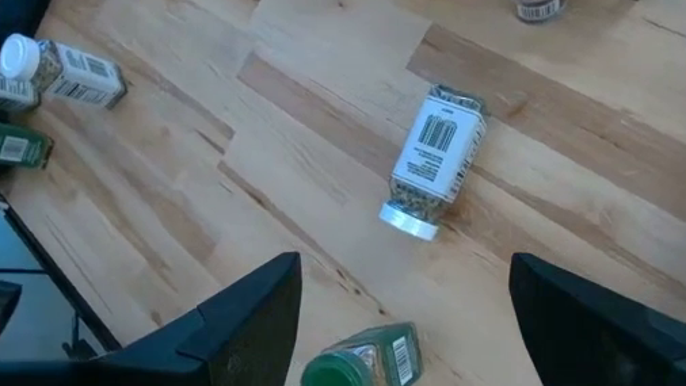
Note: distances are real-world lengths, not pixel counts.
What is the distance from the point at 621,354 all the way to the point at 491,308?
0.892ft

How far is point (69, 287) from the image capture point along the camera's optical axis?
539mm

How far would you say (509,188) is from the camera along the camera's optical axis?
0.321 metres

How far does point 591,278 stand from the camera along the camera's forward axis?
29.1 cm

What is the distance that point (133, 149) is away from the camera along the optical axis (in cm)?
51.3

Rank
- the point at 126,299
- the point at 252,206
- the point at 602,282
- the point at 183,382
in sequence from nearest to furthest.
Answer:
1. the point at 183,382
2. the point at 602,282
3. the point at 252,206
4. the point at 126,299

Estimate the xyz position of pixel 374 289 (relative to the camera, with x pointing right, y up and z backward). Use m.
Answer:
(0.027, -0.080, -0.364)

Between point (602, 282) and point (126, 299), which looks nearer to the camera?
point (602, 282)

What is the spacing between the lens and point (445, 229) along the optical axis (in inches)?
13.39

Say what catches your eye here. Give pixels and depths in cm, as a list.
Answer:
- white-lidded jar (434, 161): 30.5 cm
- green-lidded jar (359, 377): 25.1 cm

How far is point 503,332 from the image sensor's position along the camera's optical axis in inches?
12.37

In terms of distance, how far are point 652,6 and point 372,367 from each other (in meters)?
0.307

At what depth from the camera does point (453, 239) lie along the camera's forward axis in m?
0.337

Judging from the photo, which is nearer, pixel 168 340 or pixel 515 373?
pixel 168 340

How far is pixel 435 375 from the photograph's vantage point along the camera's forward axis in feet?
1.095

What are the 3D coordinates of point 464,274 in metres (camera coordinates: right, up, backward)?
(0.094, -0.062, -0.331)

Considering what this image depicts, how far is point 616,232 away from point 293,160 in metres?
0.269
